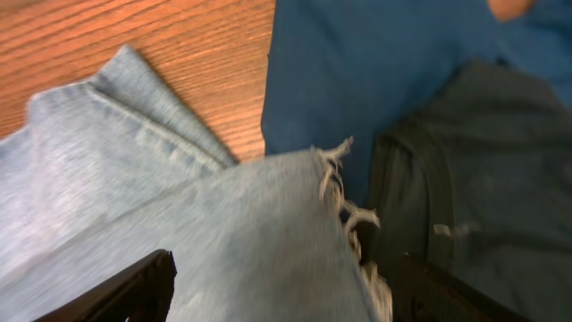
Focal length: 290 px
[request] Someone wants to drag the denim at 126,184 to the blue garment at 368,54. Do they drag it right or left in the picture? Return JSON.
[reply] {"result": "right"}
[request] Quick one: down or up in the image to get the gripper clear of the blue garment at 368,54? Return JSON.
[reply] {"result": "down"}
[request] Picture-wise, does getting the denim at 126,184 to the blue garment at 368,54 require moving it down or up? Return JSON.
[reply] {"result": "up"}
